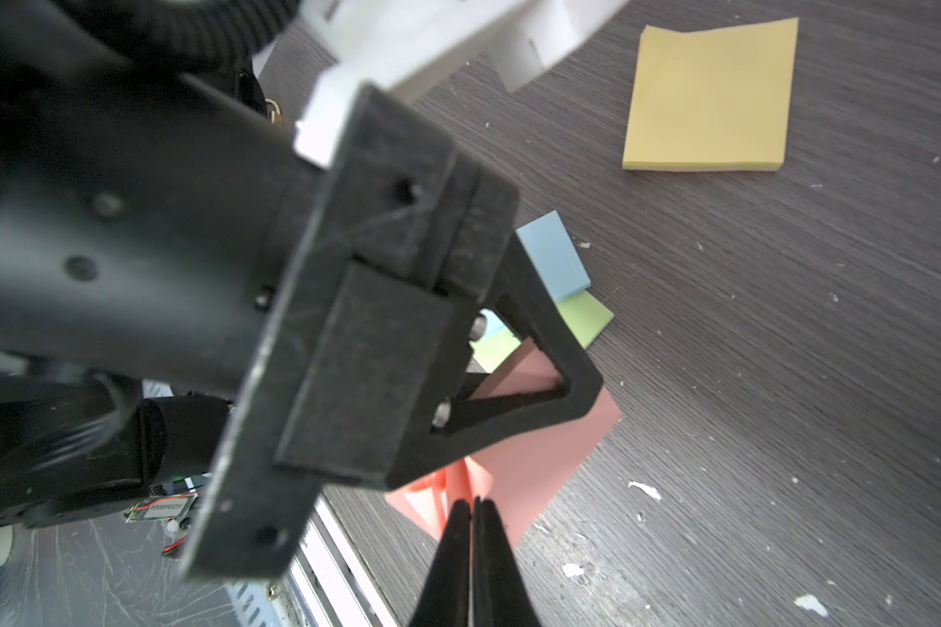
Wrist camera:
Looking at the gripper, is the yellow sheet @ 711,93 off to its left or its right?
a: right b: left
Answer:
a: right
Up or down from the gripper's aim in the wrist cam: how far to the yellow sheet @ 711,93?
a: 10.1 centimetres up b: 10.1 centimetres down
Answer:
a: 10.1 centimetres up
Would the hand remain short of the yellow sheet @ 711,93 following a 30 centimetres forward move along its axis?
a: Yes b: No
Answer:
b: No
